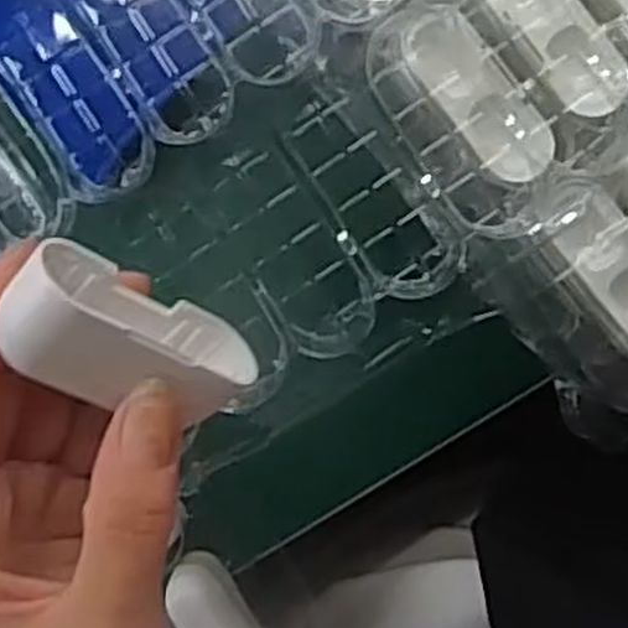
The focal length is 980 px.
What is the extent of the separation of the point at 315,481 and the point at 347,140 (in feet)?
0.56

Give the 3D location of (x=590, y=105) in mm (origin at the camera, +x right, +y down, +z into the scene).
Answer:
(89, -68, 316)

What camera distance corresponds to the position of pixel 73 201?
0.31 m

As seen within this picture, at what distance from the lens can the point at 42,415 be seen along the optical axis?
26.6 cm

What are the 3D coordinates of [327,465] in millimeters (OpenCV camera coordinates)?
(6, 65, 427)

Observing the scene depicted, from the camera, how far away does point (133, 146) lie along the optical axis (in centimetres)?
31.4

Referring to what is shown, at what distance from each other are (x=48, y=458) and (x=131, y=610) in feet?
0.20

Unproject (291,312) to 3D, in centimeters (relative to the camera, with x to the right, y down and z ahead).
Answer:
(-0.7, -0.1, 31.3)

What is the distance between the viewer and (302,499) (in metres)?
0.42

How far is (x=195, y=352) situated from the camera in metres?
0.26

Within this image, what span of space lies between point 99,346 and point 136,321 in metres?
0.03

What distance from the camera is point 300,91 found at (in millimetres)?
309

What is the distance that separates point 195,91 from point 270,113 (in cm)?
2.5

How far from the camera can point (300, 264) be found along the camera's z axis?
1.026 feet

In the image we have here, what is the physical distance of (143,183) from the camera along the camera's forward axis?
31.3 cm

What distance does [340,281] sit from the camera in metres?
0.31
